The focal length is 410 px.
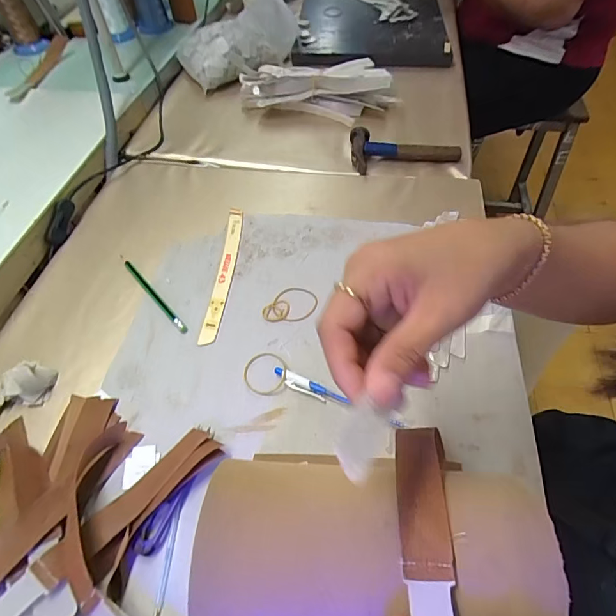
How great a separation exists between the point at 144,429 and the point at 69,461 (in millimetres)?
62

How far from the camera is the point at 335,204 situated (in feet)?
1.78

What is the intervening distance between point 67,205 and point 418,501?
1.735 ft

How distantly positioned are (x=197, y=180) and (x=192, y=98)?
219mm

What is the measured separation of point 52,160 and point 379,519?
0.87 meters

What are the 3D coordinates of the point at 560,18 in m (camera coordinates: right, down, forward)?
(0.522, -0.599, 0.847)

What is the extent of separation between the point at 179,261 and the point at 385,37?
656 millimetres

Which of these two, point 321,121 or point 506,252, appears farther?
point 321,121

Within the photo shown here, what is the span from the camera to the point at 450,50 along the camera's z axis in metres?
0.77

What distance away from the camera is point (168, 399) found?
39.0cm

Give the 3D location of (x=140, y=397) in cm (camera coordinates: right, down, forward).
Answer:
(-16.0, 8.6, 39.2)

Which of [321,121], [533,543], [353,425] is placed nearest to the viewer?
[353,425]

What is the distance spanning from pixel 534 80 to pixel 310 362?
90.4 cm

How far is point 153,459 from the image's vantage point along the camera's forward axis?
1.171ft

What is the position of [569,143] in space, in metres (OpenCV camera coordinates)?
(0.699, -0.440, 1.095)

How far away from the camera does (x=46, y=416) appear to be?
0.39 metres

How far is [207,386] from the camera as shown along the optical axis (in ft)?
1.29

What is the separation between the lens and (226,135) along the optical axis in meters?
0.64

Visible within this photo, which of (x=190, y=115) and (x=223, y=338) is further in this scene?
(x=190, y=115)

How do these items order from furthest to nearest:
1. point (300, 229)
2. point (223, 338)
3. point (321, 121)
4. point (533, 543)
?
1. point (321, 121)
2. point (300, 229)
3. point (223, 338)
4. point (533, 543)

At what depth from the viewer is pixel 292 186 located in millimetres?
568

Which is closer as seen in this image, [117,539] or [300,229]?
[117,539]

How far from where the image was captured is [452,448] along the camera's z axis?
0.36 metres
